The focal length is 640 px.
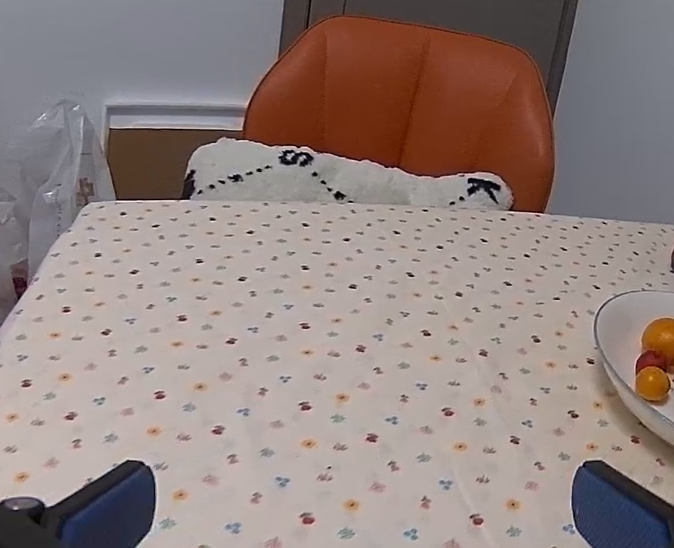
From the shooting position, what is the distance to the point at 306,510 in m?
0.306

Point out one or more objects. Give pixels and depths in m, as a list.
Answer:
- orange chair [408, 112]: 0.983 m

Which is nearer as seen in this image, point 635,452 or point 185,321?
point 635,452

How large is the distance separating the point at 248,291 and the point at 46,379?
17.5cm

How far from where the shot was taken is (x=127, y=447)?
0.329 meters

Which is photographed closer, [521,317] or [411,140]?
[521,317]

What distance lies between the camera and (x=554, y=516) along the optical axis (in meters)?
0.315

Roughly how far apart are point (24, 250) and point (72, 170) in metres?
0.261

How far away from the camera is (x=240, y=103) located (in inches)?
70.27

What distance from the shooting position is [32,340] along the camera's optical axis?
15.79 inches

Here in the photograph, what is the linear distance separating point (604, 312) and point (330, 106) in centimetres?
64.4

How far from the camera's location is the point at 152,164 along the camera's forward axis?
1725mm

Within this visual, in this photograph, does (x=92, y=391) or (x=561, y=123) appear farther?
(x=561, y=123)

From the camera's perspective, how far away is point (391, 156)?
1.001 metres

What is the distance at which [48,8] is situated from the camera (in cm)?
154.2

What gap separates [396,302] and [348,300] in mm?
38

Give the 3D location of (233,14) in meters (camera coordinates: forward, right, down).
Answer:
(1.660, -0.294, -0.726)

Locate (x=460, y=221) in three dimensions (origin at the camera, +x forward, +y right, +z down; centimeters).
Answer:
(65.8, 12.9, -5.6)
